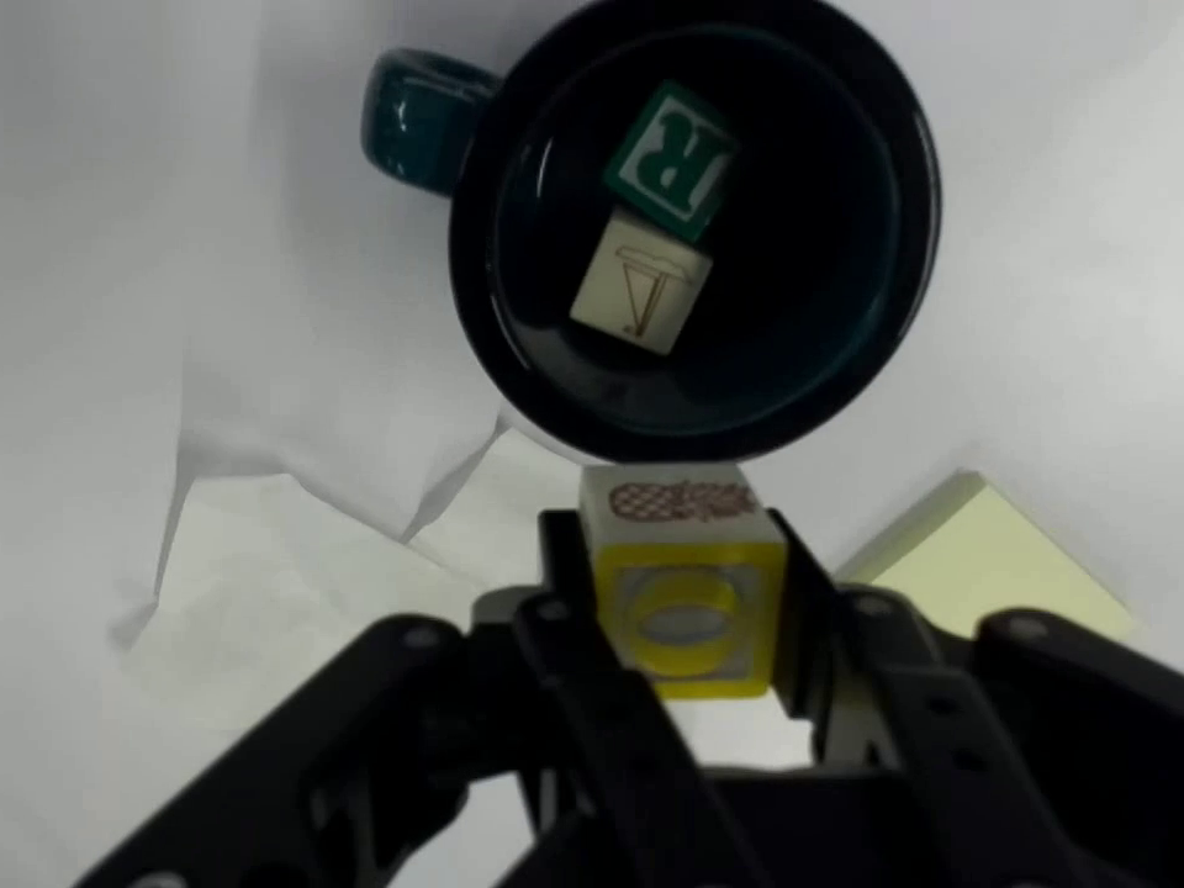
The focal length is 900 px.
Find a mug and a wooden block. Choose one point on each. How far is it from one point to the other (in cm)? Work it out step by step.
Mug: at (812, 238), depth ≈ 23.4 cm
Wooden block: at (675, 156), depth ≈ 23.1 cm
Offset in the image plane ≈ 4.1 cm
Depth offset = 23.4 - 23.1 = 0.3 cm
Total distance = √(offset in the image plane² + depth offset²) = √(4.1² + 0.3²) = 4.1 cm
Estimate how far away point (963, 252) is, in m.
0.276
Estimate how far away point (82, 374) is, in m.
0.324
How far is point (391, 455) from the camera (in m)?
0.324
